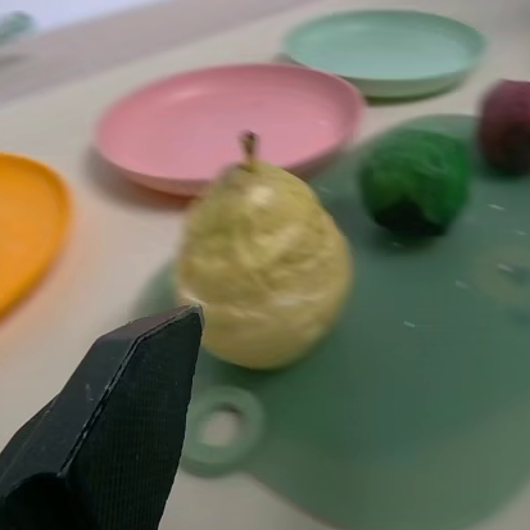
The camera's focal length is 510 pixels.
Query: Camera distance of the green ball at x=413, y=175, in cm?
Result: Around 25.0cm.
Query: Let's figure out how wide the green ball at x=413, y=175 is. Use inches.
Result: I'd say 2.2in.
